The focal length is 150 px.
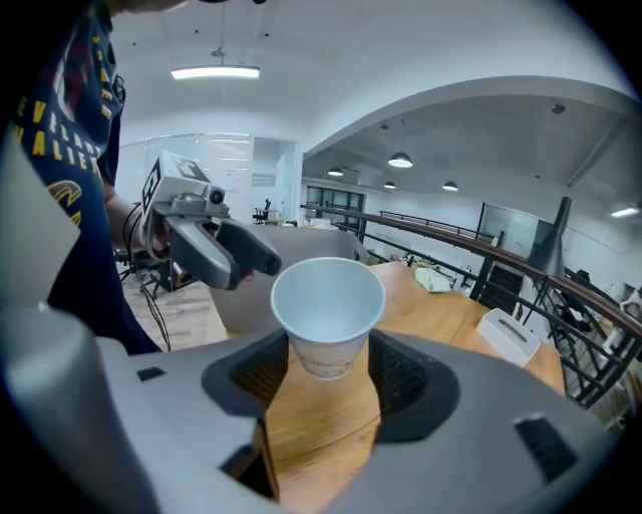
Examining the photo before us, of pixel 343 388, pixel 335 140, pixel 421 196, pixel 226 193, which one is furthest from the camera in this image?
pixel 421 196

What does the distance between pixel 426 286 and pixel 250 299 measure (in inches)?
27.26

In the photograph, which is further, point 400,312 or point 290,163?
point 290,163

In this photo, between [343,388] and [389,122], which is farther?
[389,122]

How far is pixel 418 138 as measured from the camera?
301.9 cm

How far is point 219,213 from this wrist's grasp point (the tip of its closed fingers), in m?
0.179

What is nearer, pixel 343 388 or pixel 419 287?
pixel 343 388

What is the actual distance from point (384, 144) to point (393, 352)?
5320 millimetres

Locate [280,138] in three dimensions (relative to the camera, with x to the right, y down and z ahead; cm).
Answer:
(-96.1, -237.6, 255.7)

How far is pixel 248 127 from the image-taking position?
2210mm

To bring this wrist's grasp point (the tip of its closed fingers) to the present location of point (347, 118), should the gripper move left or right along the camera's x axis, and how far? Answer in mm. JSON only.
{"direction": "right", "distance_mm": 274}

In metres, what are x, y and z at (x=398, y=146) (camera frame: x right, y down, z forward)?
(2.144, -3.273, 3.730)

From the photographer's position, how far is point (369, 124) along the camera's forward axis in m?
1.507

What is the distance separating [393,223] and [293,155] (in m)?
2.802

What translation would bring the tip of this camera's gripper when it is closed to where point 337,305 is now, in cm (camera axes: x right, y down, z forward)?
(1.5, -1.2, 1.1)

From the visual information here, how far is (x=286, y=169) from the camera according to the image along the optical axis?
3.329 m

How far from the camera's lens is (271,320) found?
0.969 ft

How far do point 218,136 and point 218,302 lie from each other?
3445mm

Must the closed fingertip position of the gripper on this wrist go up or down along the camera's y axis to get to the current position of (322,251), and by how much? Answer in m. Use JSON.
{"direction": "up", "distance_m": 0.063}

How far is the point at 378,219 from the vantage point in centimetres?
150.2

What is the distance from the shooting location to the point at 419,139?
304.5 cm

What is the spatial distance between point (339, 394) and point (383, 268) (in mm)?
681

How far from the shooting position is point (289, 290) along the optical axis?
10.4 cm

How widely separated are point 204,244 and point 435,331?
56.7cm

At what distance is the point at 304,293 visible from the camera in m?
0.112

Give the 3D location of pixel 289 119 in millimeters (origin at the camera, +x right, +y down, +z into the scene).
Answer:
(-781, -2756, 2437)

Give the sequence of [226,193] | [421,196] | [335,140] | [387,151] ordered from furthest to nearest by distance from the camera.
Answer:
[421,196] → [387,151] → [226,193] → [335,140]
